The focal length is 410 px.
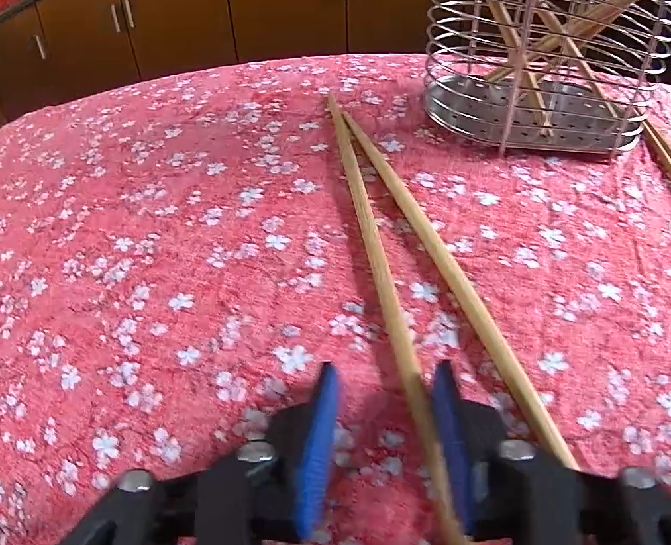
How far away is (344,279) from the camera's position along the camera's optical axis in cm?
15.6

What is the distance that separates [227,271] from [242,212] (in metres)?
0.035

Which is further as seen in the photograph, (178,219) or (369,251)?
(178,219)

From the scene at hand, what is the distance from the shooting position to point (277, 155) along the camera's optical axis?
214mm

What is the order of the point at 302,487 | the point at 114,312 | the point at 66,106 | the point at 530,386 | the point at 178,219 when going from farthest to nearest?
1. the point at 66,106
2. the point at 178,219
3. the point at 114,312
4. the point at 530,386
5. the point at 302,487

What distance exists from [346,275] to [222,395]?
0.064 m

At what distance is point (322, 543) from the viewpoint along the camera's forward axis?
0.097 metres

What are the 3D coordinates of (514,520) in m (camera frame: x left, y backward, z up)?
(-0.031, -0.059, -0.046)

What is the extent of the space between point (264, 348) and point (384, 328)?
0.042 meters

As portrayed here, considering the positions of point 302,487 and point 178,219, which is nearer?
point 302,487

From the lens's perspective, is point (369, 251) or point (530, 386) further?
point (369, 251)

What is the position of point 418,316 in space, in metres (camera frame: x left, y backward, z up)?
(-0.029, -0.143, -0.016)

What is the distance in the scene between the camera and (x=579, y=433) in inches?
4.22

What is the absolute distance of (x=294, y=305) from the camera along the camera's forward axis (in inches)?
5.93

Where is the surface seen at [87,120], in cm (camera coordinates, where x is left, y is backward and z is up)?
(21.0, -27.8, 12.3)

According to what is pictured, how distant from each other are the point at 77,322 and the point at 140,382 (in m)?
0.049

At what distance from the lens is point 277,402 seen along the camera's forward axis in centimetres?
12.7

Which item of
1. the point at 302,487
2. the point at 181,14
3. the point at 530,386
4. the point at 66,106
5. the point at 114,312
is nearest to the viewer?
the point at 302,487

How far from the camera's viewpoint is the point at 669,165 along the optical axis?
191mm

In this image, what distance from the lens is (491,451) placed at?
74mm

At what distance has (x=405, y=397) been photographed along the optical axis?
0.407ft

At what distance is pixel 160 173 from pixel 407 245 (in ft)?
0.478

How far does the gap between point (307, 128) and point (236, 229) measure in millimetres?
86
